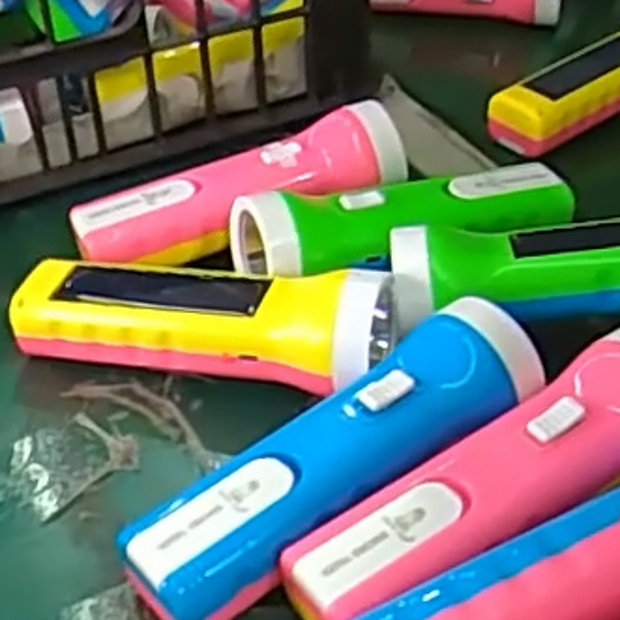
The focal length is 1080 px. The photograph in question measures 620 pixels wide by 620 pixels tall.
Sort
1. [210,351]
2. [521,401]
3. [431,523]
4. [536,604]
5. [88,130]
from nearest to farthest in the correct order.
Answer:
[536,604], [431,523], [521,401], [210,351], [88,130]

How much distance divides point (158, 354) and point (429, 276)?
11.7cm

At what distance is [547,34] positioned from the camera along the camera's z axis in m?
0.78

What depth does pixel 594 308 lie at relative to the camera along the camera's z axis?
438 millimetres

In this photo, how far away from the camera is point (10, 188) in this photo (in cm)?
58.0

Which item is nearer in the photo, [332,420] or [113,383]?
[332,420]

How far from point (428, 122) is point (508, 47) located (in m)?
0.17

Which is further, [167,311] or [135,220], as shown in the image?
[135,220]

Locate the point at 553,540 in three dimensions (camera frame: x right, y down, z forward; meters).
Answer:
(0.074, 0.070, 0.326)

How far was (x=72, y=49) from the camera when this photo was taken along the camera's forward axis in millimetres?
541

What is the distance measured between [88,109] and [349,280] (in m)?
0.23

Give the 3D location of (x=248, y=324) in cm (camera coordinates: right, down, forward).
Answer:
(-2.5, 0.6, 43.4)

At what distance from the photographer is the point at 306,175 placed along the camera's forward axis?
52.7 cm

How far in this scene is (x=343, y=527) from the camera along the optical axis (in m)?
0.35

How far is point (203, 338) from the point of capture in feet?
1.44

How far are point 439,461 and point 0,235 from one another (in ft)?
0.97

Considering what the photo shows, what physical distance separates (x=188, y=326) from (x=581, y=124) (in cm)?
29.8

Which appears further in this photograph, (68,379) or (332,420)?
(68,379)

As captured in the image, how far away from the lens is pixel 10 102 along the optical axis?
570mm

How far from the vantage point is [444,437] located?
38.1cm

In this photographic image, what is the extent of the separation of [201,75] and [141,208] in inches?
4.94

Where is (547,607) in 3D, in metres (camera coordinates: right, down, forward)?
(0.070, 0.087, 0.315)

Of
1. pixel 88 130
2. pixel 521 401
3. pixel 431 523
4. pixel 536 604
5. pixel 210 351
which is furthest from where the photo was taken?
pixel 88 130
